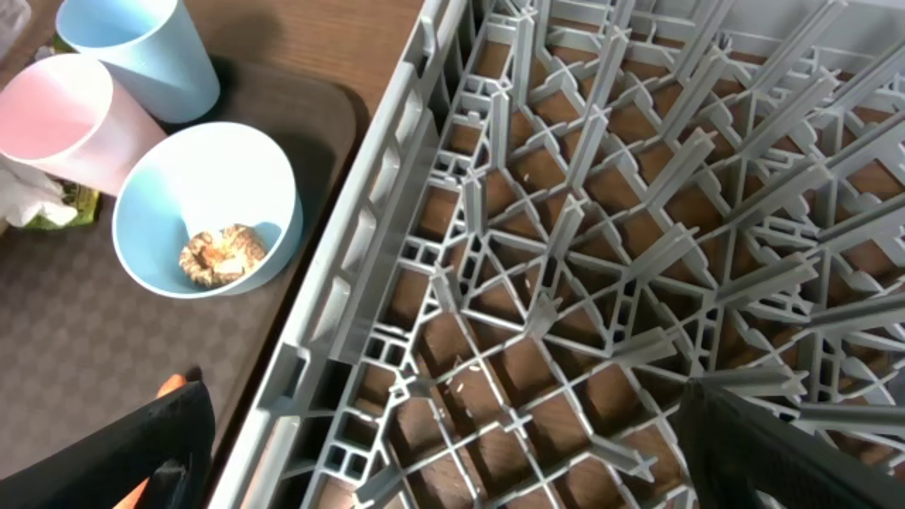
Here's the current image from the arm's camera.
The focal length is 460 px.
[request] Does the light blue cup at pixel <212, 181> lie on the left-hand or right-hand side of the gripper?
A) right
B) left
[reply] B
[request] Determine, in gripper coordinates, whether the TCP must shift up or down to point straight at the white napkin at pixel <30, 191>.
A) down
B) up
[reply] A
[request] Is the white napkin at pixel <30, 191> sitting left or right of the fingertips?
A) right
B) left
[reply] B
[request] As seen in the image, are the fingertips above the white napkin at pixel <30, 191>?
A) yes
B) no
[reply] B
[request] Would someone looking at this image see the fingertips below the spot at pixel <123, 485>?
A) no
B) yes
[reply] A
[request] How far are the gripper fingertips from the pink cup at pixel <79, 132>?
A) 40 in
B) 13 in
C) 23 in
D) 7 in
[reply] B
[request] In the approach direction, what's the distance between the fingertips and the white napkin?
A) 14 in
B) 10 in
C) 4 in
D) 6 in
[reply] B
